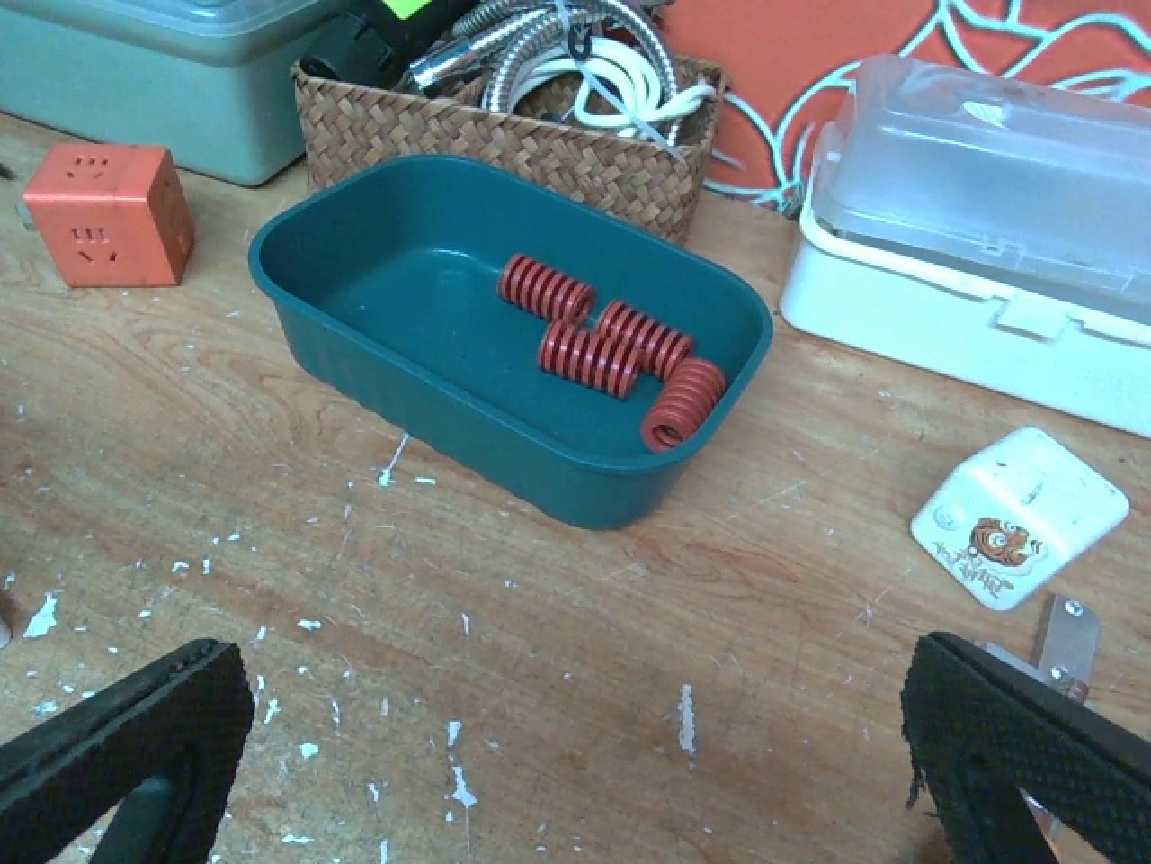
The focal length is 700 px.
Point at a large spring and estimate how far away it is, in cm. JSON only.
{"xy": [666, 346], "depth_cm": 37.9}
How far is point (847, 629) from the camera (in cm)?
30.8
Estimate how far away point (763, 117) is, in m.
0.549
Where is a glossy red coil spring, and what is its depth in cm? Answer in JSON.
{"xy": [578, 355], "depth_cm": 36.8}
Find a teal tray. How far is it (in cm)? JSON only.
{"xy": [378, 270], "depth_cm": 42.2}
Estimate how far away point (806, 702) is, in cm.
28.3
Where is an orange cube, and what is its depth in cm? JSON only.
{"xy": [110, 211], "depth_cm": 36.2}
